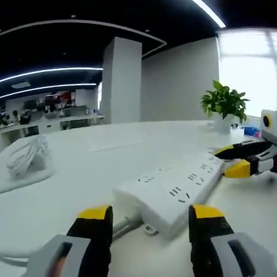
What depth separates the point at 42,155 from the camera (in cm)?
25.5

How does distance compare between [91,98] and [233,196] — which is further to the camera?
[91,98]

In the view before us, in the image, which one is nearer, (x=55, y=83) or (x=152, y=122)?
(x=152, y=122)

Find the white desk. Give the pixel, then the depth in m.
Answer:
(66, 194), 0.171 m

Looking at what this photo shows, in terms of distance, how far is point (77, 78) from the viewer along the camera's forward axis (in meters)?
4.670

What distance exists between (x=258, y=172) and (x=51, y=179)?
0.370 metres

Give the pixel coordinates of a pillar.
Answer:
(122, 79)

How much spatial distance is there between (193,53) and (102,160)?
3.049 meters

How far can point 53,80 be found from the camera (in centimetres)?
415.0

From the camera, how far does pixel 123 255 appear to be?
0.279 ft

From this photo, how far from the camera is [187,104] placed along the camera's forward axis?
8.817 feet

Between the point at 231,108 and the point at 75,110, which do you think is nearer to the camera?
the point at 231,108

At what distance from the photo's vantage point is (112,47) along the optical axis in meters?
2.416

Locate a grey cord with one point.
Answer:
(122, 226)

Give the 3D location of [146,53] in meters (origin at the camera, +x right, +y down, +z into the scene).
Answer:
(0.191, -2.446, 3.207)

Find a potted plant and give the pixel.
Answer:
[226,102]

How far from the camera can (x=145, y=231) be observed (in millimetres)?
113

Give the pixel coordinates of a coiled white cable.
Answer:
[25,156]

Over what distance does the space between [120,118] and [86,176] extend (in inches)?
104.44

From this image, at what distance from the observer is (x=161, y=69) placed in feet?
10.391

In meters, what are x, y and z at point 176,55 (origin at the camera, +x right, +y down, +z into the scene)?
(0.880, -2.059, 2.701)

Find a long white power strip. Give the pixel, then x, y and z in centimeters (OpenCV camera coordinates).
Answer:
[174, 189], at (3.6, 5.2, 12.3)

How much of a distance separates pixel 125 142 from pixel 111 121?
234.2cm
